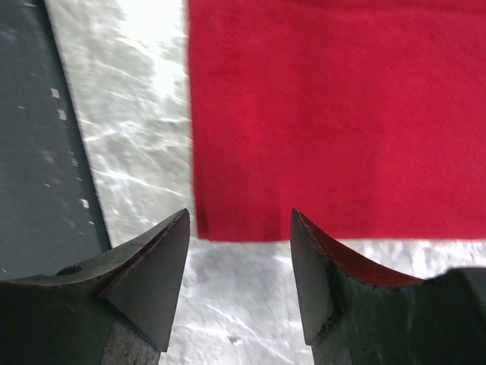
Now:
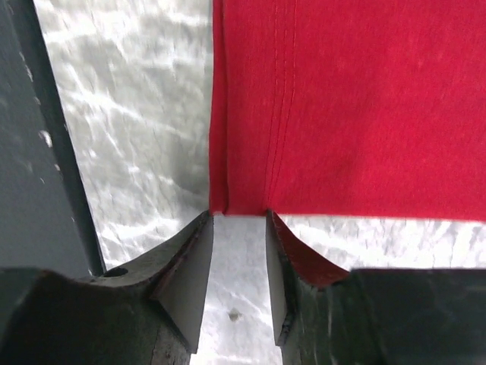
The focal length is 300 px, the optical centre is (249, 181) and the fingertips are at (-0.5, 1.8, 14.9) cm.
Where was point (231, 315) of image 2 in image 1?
[231, 339]
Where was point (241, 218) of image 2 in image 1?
[227, 247]
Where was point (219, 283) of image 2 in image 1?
[217, 308]
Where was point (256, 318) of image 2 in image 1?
[253, 341]
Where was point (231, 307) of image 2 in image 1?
[231, 331]
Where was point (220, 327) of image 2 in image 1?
[223, 350]
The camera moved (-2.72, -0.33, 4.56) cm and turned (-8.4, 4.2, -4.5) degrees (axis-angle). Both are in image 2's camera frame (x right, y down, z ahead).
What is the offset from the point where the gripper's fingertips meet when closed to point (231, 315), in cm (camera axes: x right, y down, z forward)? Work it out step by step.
Same point in image 1: (231, 339)
Lens distortion: small
With the camera's turn undone = (231, 339) rotated by (8.4, -4.2, 4.5) degrees = (201, 285)
Parallax in x = 201 − 231 = -30 px
Pixels from centre = 201 − 249 = -48 px
Depth = (focal length × move right − pixels from centre × move ahead) ÷ parallax = (300 × (-2.72) − (-48) × 4.56) ÷ (-30) = (-816 − (-218.88)) ÷ (-30) = -597.12 ÷ (-30) = 19.9 cm
Right of the camera = (x − centre x) × depth ÷ focal length = (231 − 249) × 19.9 ÷ 300 = -1.2 cm
Down from the camera = (y − centre y) × depth ÷ focal length = (315 − 181) × 19.9 ÷ 300 = 8.9 cm
From the fingertips = (right, down, depth) − fingertips = (-1.2, 8.9, 19.9) − (-0.5, 1.8, 14.9) = (-0.7, 7.1, 5.0) cm
Between the fingers? no
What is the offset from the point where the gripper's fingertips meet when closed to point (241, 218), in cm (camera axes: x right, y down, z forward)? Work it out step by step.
Same point in image 1: (227, 247)
Lens distortion: small
With the camera's turn undone = (227, 247) rotated by (8.4, -4.2, 4.5) degrees = (202, 200)
Parallax in x = 202 − 241 = -39 px
Pixels from centre = 202 − 249 = -47 px
Depth = (focal length × move right − pixels from centre × move ahead) ÷ parallax = (300 × (-2.72) − (-47) × 4.56) ÷ (-39) = (-816 − (-214.32)) ÷ (-39) = -601.68 ÷ (-39) = 15.4 cm
Right of the camera = (x − centre x) × depth ÷ focal length = (241 − 249) × 15.4 ÷ 300 = -0.4 cm
Down from the camera = (y − centre y) × depth ÷ focal length = (218 − 181) × 15.4 ÷ 300 = 1.9 cm
From the fingertips = (right, down, depth) − fingertips = (-0.4, 1.9, 15.4) − (-0.5, 1.8, 14.9) = (0.1, 0.1, 0.5) cm
Between the fingers? yes
